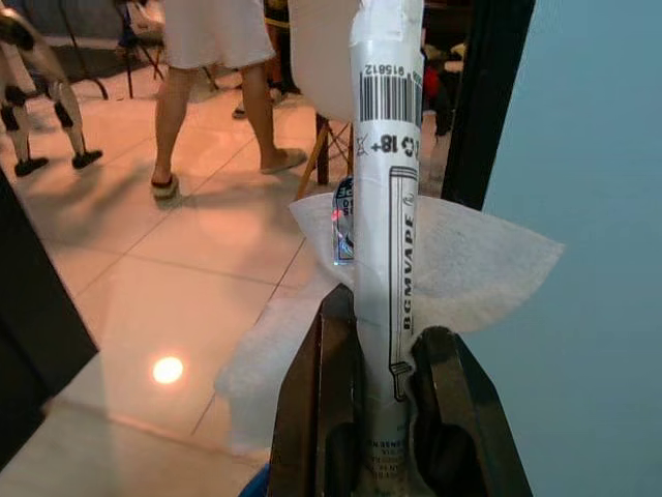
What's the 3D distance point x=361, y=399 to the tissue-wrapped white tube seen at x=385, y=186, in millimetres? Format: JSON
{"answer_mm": 40}
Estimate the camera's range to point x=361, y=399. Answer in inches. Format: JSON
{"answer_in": 3.1}
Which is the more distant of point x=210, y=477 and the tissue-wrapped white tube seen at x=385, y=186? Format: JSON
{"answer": "point x=210, y=477"}
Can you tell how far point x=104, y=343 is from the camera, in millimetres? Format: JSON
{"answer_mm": 1089}
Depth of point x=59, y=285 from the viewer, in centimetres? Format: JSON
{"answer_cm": 90.4}
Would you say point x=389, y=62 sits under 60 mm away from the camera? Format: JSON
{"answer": false}
